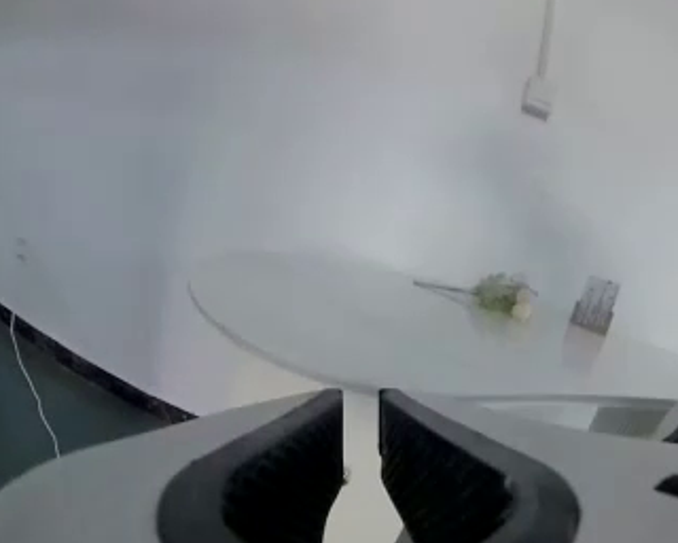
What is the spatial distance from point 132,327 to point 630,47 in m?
1.994

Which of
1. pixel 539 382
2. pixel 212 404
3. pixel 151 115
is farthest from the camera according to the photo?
pixel 212 404

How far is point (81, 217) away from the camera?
1014mm

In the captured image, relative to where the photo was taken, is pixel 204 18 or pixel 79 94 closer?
pixel 204 18

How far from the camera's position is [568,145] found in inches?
29.97

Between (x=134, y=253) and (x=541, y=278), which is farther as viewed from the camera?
(x=134, y=253)

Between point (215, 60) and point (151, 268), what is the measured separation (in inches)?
27.85

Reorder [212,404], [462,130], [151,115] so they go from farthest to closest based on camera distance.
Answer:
1. [212,404]
2. [151,115]
3. [462,130]

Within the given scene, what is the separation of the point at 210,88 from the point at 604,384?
1.189 meters

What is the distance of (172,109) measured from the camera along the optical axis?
2.939 feet

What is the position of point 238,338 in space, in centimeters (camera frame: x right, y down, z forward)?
(-9.9, 6.7, 31.0)

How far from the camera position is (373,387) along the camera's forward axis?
0.283 meters

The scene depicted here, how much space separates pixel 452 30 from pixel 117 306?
1444 mm

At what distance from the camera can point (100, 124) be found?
0.941 meters

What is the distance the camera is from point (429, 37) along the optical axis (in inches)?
29.83

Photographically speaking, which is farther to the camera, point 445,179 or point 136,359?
point 136,359

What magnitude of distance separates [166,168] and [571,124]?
1.273 meters

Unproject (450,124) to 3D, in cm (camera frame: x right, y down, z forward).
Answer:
(31.1, -41.1, 80.0)

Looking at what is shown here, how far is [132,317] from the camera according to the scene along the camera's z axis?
1047 millimetres

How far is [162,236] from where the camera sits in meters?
0.974

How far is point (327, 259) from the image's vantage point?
901 mm

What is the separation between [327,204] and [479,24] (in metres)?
0.723

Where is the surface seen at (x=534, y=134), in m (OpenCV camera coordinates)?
(0.568, -0.388, 0.772)
